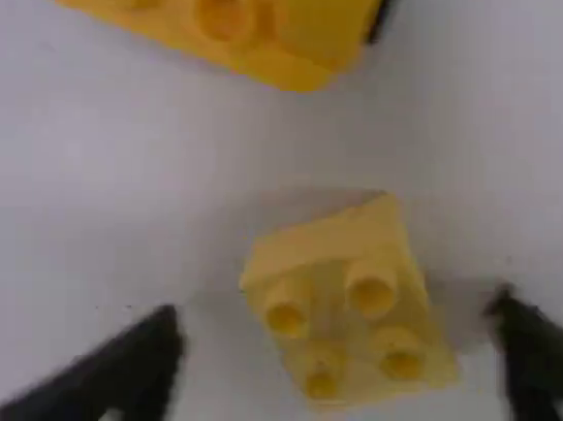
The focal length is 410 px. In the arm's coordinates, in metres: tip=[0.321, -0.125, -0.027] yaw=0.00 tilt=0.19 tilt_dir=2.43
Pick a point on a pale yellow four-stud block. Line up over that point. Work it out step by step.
Pale yellow four-stud block: at (347, 306)
Spot straight below the gripper: (340, 323)
Offset right in the picture ≈ 0.003 m
Offset up in the picture ≈ 0.018 m
Picture right, in the arm's axes = (cos(yaw), sin(yaw)) = (cos(0.00), sin(0.00)) = (1.000, 0.000)
Picture up, in the arm's axes = (-sin(yaw), cos(yaw)) = (0.000, 1.000)
Move = offset right × picture right + offset up × picture up = 0.003 × (1.000, 0.000) + 0.018 × (0.000, 1.000) = (0.003, 0.018) m
New position = tip + move = (0.321, -0.125) + (0.003, 0.018) = (0.324, -0.107) m
Distance to move = √(0.003² + 0.018²) = 0.018 m
Already lined up (within 0.02 m)? 0.018 < 0.02, so yes
